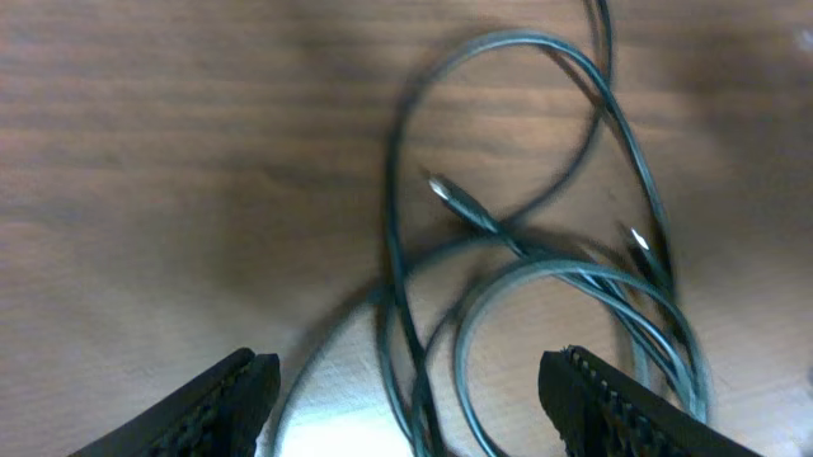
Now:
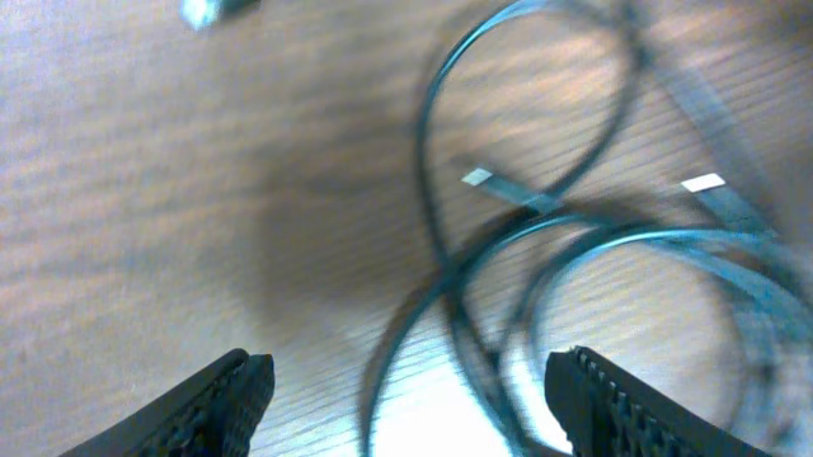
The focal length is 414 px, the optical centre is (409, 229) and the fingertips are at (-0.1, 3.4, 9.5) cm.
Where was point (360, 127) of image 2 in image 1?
[335, 124]
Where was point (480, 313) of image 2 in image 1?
[416, 312]
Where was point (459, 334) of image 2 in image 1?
[392, 329]
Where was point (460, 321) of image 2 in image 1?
[395, 318]
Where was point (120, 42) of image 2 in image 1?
out of view
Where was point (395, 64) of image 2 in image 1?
[381, 70]
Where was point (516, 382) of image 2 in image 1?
[438, 379]
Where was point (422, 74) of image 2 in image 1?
[406, 85]
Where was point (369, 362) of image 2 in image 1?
[298, 346]
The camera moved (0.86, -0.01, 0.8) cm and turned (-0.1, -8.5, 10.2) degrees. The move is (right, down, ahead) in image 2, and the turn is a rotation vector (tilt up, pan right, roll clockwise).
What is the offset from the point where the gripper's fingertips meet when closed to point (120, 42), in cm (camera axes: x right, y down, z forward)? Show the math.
Match in image 1: out of view, so can't triangulate
Estimated depth ≈ 17.0 cm
Right of the camera ≈ -12.1 cm
Down from the camera ≈ -7.8 cm
From the fingertips = (right, down, depth) - fingertips = (-12.1, -7.8, 17.0) - (-0.1, 3.4, 9.5) = (-12.0, -11.2, 7.5) cm
Between the fingers? no
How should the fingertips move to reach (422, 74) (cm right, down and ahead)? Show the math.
Match in image 1: (406, 85)
Lens distortion: small
With the camera's turn undone = (406, 85) rotated by (0.1, 8.5, -10.2) degrees = (442, 81)
Disparity in x = 442 - 422 = 20 px
Pixels from centre = 442 - 409 = 33 px
Depth = (focal length × move right - pixels from centre × move ahead) / disparity = (414 × 0.86 - 33 × 0.8) / 20 = (356.04 - 26.4) / 20 = 329.64 / 20 = 16.5 cm
Right of the camera = (x - centre x) × depth / focal length = (422 - 409) × 16.5 / 414 = 0.5 cm
Down from the camera = (y - centre y) × depth / focal length = (74 - 229) × 16.5 / 414 = -6.2 cm
From the fingertips = (right, down, depth) - fingertips = (0.5, -6.2, 16.5) - (-0.1, 3.4, 9.5) = (0.6, -9.6, 7.0) cm
Between the fingers? no
